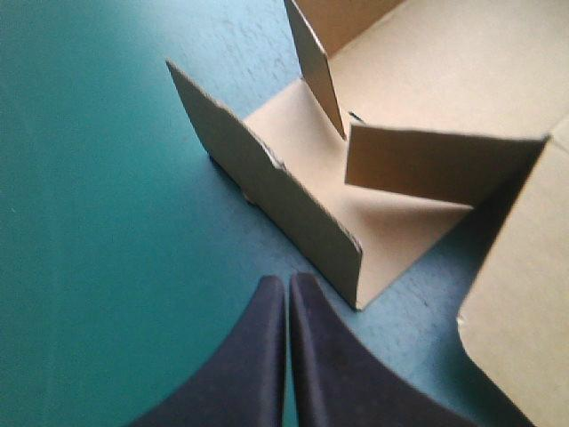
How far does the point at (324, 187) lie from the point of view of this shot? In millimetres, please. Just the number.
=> 325
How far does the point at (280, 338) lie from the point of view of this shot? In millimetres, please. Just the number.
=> 93
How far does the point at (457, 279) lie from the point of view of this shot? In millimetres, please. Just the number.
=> 274
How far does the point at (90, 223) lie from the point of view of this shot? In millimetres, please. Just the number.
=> 351
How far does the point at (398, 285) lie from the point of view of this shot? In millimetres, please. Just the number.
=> 279
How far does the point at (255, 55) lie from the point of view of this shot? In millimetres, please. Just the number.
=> 406
